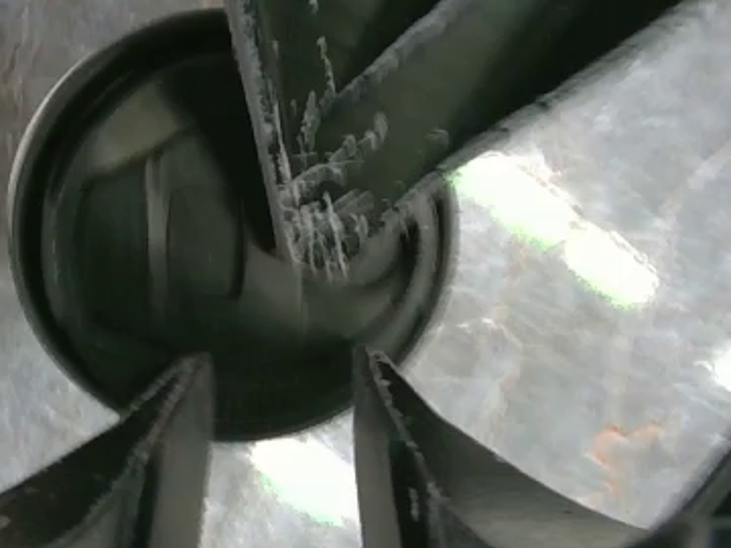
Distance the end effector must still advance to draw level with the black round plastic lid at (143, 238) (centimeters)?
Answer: 1.9
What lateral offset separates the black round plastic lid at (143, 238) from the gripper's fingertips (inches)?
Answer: 1.0 to the left
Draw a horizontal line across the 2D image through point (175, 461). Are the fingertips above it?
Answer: yes
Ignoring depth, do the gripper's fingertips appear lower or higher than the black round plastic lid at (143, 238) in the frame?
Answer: lower
